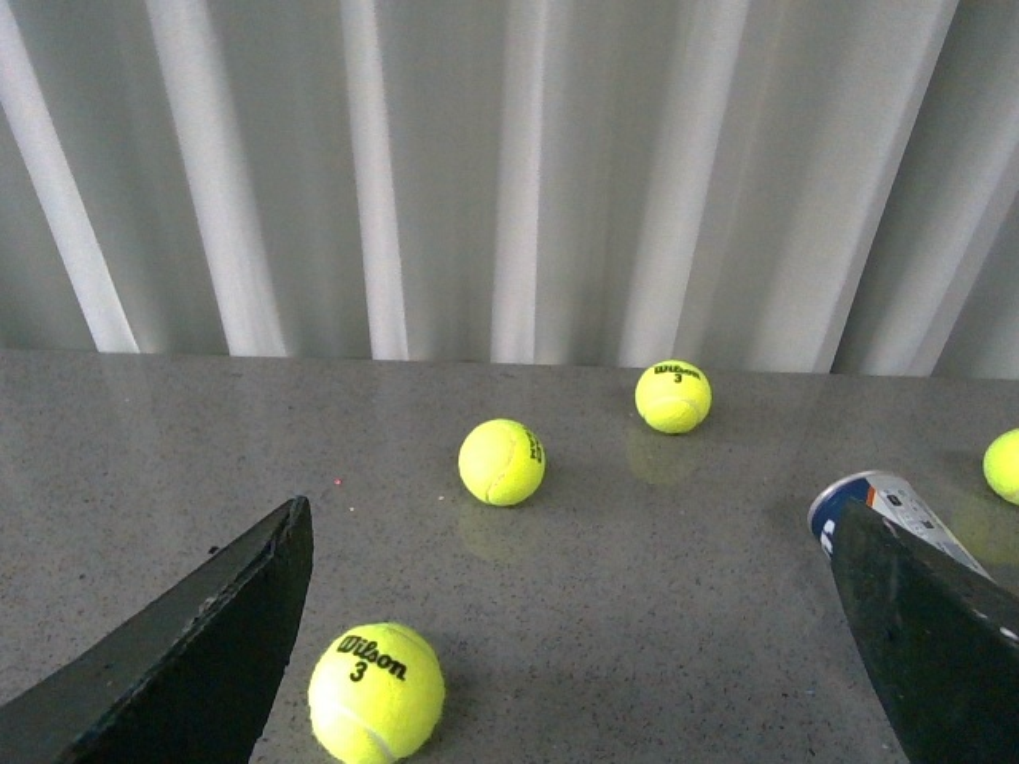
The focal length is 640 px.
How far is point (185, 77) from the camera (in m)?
0.543
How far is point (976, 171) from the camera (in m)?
0.591
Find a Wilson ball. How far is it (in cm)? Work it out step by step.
Pixel: (378, 693)
Opposite edges: (308, 693), (446, 693)
Span in pixels = 446 - 308 = 138 px
True span: about 6.9 cm
Distance = focal length * true span / span in pixels = 640 * 6.9 / 138 = 32.0 cm
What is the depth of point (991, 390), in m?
0.718
